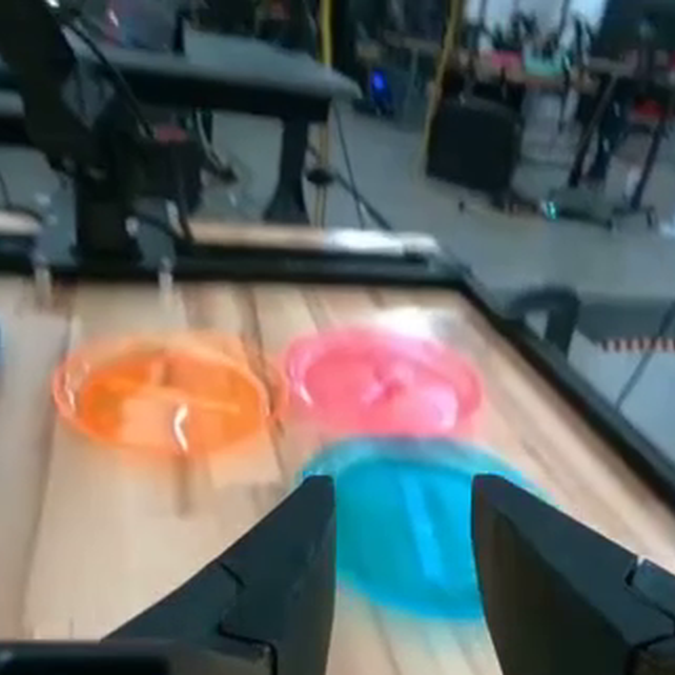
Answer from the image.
How much does the wrist need to advance for the fingertips to be even with the blue plate at x=402, y=476? Measure in cm. Just the number.
30
